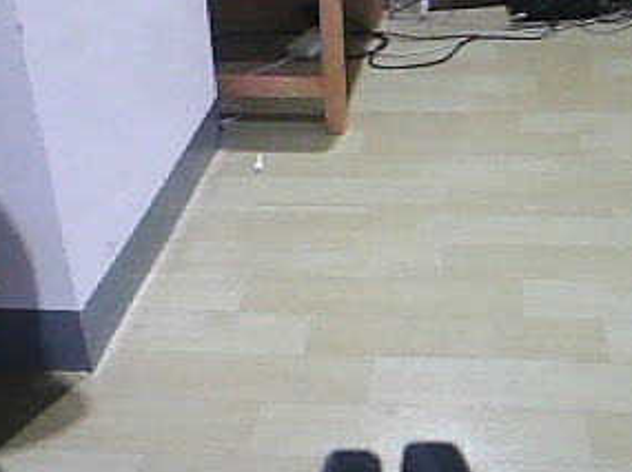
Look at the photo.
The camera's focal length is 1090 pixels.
<question>For this image, determine the depth of the point at <242, 309>. (in m)</question>
<answer>1.86</answer>
<question>Give the depth of the point at <586, 313> relative to the camera. (in m)</question>
<answer>1.79</answer>
<question>Which sits closer to the camera, the point at <331, 422> or the point at <176, 52>, in this frame?</question>
<answer>point at <331, 422></answer>
<question>am i right that the point at <491, 408> is further from camera than the point at <198, 23>
Answer yes or no.</question>
<answer>no</answer>
